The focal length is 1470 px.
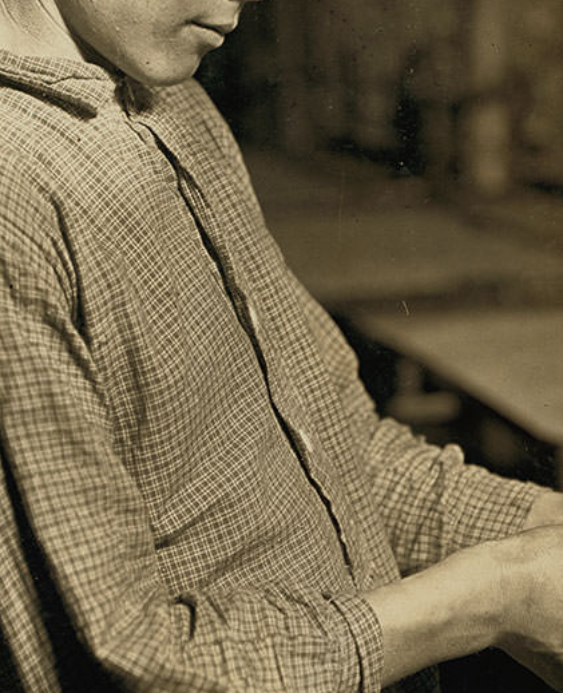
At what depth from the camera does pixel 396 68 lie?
1925 mm

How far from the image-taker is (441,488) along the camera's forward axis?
4.08ft

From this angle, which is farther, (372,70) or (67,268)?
(372,70)

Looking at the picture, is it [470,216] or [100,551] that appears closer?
[100,551]

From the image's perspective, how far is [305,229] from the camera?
6.52 feet

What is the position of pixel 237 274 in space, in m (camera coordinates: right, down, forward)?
(-0.03, -0.05, 1.08)

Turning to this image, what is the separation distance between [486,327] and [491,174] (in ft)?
0.82

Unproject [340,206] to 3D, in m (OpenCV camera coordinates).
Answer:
(0.08, -0.19, 1.95)

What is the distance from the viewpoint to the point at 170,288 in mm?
986

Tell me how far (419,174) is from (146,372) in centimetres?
109

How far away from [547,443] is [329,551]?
1054mm

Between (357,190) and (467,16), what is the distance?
0.27 meters

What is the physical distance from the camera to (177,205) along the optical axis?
1.04 meters

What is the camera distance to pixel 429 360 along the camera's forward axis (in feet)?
7.19

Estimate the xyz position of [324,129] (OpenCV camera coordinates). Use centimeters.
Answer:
(6, -28, 191)

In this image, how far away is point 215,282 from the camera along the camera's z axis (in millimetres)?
1054

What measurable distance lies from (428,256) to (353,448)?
942 millimetres

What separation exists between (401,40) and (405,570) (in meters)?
0.87

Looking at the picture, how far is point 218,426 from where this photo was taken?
1013 mm

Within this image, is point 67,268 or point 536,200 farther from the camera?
point 536,200

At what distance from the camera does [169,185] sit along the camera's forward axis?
1.04m
